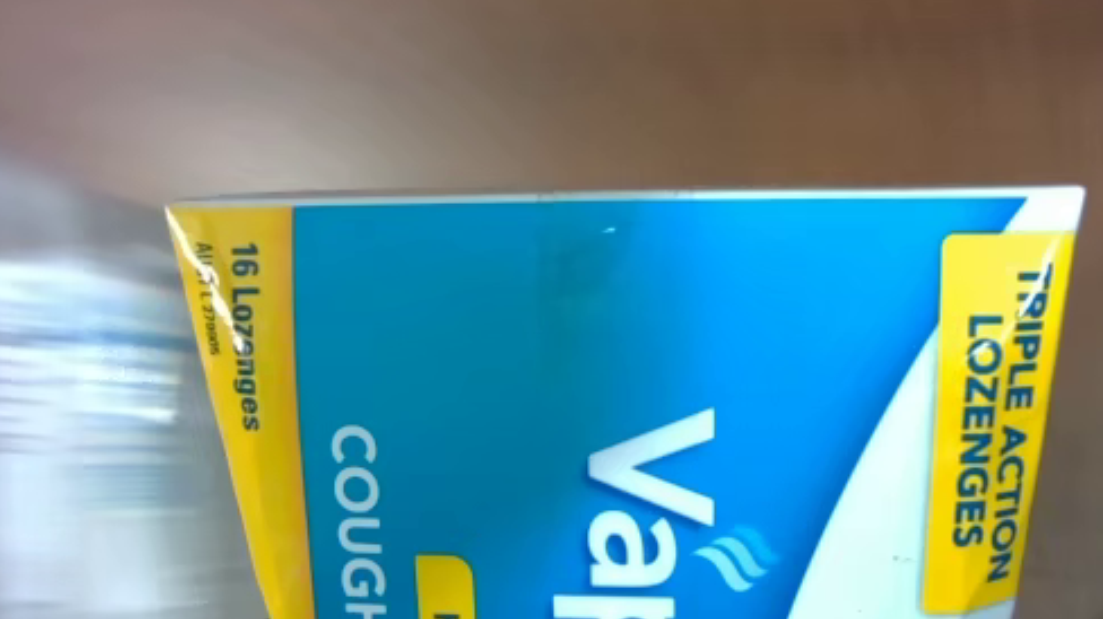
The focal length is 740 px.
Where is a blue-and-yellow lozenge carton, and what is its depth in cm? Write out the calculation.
Location: (633, 423)
Edge pixels: (235, 484), (1037, 474)
Span in the image = sqrt((1037 - 235)^2 + (484 - 474)^2) = 802 px
Real span ≈ 7.4 cm
Distance = focal length * real span / span in the image = 740 * 7.4 / 802 = 6.8 cm
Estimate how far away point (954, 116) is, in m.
0.176
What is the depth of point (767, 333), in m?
0.062
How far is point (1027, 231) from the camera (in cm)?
6.0
